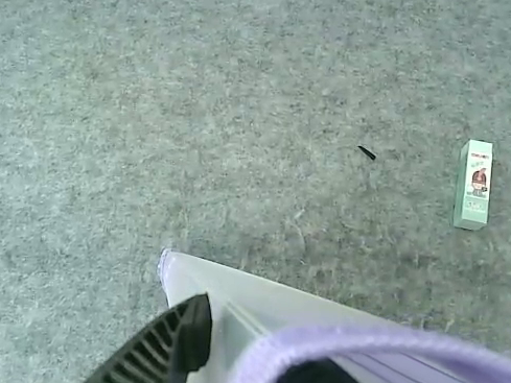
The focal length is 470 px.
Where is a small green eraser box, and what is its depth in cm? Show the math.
Pixel: (475, 160)
Endpoints: (469, 228), (477, 141)
Size in the image = sqrt((477 - 469)^2 + (228 - 141)^2) = 87 px
Physical size: about 5.4 cm
Distance from the camera = focal length * physical size / size in the image = 470 * 5.4 / 87 = 29.2 cm
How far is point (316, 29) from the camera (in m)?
0.30
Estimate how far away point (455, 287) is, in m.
0.29
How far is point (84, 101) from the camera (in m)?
0.28
